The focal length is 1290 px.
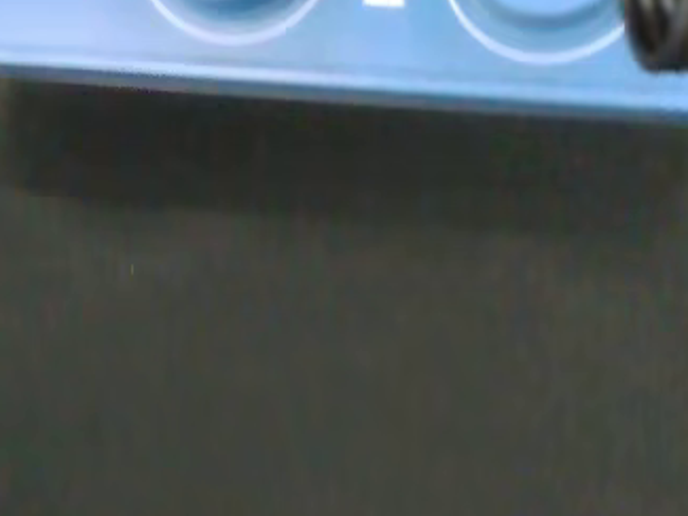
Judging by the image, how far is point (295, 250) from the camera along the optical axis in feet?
0.892

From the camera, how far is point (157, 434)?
0.849ft

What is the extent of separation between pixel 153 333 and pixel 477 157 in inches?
3.06

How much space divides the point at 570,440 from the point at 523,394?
13mm

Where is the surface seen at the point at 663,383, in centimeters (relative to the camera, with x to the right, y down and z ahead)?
(6.2, 2.5, 25.2)

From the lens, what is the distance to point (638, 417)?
0.250 metres

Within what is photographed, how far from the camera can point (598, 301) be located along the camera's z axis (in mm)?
260

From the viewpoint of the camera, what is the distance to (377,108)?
0.283 m

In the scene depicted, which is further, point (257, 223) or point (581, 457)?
point (257, 223)

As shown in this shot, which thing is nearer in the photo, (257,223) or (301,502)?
(301,502)

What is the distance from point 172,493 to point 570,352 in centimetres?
8.4

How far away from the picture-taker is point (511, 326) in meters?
0.260

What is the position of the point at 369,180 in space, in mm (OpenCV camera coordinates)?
(5, -17, 277)

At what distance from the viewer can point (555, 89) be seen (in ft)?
0.827

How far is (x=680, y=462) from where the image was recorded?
24.5cm

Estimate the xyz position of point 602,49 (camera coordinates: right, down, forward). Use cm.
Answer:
(4.9, -4.0, 24.9)

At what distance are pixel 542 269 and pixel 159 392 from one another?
82 millimetres

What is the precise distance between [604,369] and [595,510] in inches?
1.12

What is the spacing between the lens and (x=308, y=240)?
273 millimetres

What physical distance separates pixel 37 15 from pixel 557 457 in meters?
0.138
